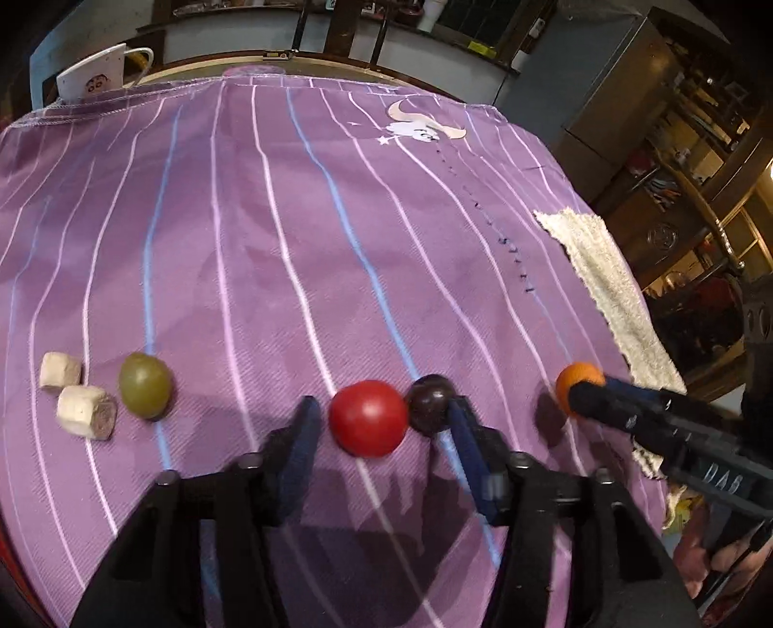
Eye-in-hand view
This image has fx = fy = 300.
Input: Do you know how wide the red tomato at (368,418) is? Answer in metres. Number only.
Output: 0.031
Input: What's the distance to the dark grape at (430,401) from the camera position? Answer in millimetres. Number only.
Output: 122
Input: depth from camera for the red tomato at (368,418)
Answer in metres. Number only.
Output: 0.105
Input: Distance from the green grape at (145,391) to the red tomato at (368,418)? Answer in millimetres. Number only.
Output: 90
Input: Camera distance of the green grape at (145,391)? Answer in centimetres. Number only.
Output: 8.6
